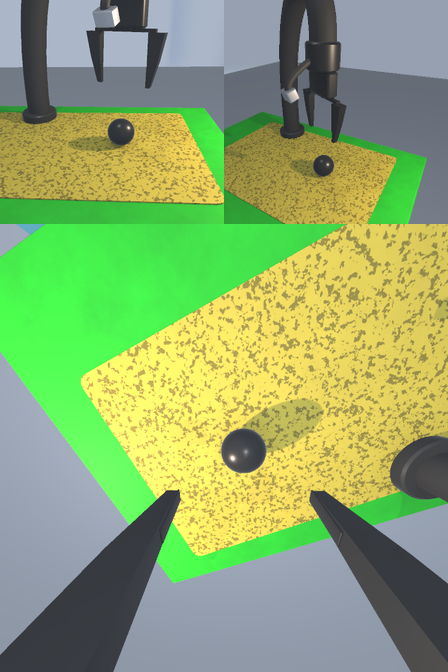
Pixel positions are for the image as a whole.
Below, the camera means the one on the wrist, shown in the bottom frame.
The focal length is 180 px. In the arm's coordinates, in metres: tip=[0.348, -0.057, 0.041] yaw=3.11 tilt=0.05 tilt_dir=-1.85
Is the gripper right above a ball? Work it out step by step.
Ball: at (243, 450)
Going straight down, the gripper lands at: (238, 454)
Offset right in the image ~ 0.005 m
Offset up in the image ~ 0.004 m
Image right, in the arm's axes = (cos(yaw), sin(yaw)) = (cos(3.11), sin(3.11)) = (-1.000, 0.032)
Image up, in the arm's axes = (-sin(yaw), cos(yaw)) = (-0.032, -1.000)
Move = offset right * image right + offset up * image up = 0.005 * (-1.000, 0.032) + 0.004 * (-0.032, -1.000) = (-0.005, -0.004) m
New position = tip + move = (0.348, -0.057) + (-0.005, -0.004) = (0.343, -0.061) m
Length of the move = sqrt((-0.005)**2 + (-0.004)**2) = 0.006 m
Lined up (within 0.02 m)? 0.006 < 0.02, so yes
